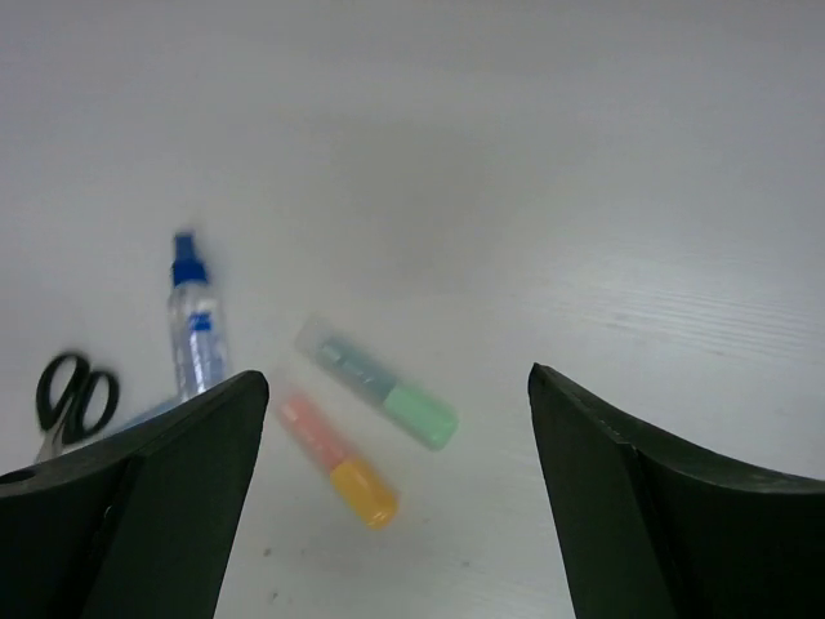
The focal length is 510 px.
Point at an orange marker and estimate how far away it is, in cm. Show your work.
Position in the image: (353, 477)
Opposite edges: (286, 399), (389, 520)
Size in the image = √((389 − 286)² + (520 − 399)²) = 159 px
Real size ≈ 10.2 cm
Depth = focal length × real size / size in the image = 510 × 10.2 / 159 = 32.7 cm
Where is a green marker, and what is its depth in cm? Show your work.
Position in the image: (431, 419)
Opposite edges: (301, 334), (452, 435)
Size in the image = √((452 − 301)² + (435 − 334)²) = 182 px
Real size ≈ 11.9 cm
Depth = focal length × real size / size in the image = 510 × 11.9 / 182 = 33.3 cm
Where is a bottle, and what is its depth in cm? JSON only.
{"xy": [199, 347], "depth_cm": 32.8}
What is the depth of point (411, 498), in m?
0.32
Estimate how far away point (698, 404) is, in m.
0.29
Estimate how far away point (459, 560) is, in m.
0.31
